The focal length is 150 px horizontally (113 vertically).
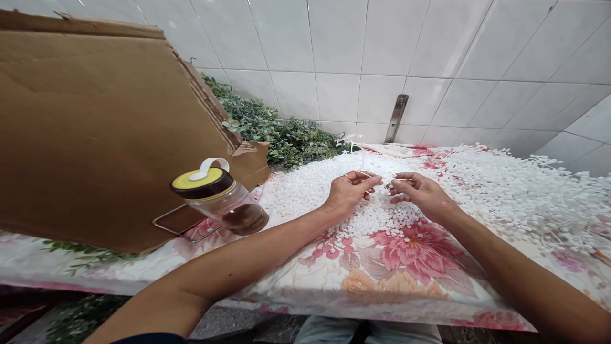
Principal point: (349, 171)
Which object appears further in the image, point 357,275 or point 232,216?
point 232,216

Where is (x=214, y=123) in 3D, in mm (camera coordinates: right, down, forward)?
(-251, -120, 287)

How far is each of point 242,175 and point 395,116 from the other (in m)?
0.573

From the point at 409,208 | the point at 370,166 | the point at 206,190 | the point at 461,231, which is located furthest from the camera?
the point at 370,166

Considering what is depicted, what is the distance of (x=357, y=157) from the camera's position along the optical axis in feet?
1.675

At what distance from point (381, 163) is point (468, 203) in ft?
0.868

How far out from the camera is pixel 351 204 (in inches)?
10.88

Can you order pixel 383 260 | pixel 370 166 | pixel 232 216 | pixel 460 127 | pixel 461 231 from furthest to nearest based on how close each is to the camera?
pixel 460 127 > pixel 370 166 > pixel 232 216 > pixel 383 260 > pixel 461 231

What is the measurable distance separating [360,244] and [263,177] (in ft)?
1.146

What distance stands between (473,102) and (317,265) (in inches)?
30.60

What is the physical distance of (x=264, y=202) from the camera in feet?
1.269

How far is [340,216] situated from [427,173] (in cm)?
35.1

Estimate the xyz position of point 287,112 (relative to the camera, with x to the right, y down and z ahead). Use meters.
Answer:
(-0.238, -0.300, 0.591)

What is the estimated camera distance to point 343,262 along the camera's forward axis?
10.84 inches

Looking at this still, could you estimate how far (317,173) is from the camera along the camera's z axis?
0.443 meters

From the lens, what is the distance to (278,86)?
524 mm

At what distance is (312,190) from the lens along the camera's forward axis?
401 millimetres

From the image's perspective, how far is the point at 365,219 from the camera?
0.337m

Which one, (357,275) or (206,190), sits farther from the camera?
(357,275)

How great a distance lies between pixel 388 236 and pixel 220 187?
320mm

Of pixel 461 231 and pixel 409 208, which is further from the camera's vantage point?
pixel 409 208

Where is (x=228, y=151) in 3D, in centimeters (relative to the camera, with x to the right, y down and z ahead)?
(-25.5, -5.7, 32.6)

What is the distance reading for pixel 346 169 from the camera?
44.9 cm
